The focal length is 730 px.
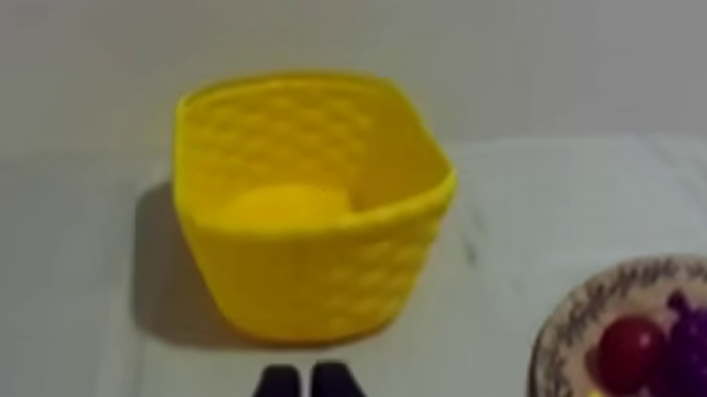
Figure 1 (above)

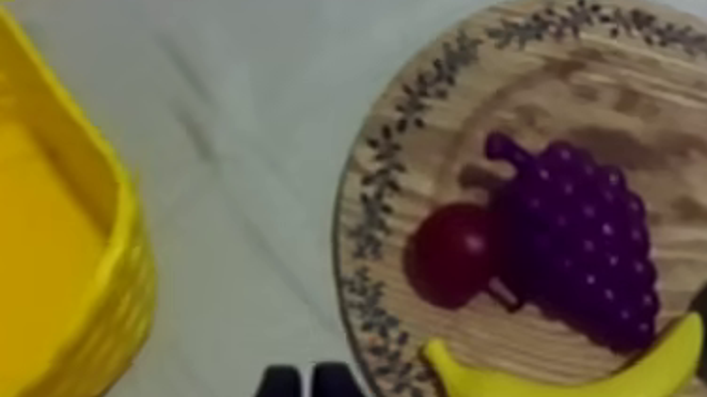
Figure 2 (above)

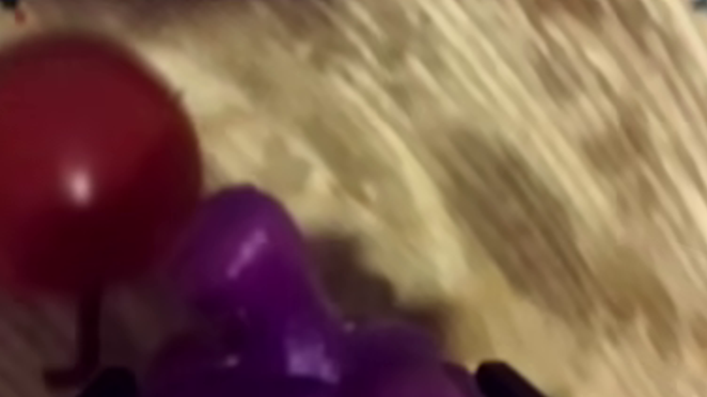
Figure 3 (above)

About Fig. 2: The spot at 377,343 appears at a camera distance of 38.6 centimetres.
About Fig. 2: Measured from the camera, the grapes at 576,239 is 35.6 centimetres away.
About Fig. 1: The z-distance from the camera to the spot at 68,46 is 68.2 centimetres.
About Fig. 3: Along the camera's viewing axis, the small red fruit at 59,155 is 12.8 centimetres out.
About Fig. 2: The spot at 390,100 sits 43.6 centimetres from the camera.
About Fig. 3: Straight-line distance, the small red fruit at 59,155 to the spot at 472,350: 11.5 centimetres.
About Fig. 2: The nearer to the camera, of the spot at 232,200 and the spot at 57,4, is the spot at 232,200.
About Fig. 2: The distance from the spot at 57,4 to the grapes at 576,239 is 39.7 centimetres.
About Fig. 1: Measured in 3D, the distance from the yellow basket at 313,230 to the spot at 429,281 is 16.5 centimetres.
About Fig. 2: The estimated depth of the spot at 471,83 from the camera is 43.9 centimetres.
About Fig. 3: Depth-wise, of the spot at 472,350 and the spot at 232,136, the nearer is the spot at 232,136.
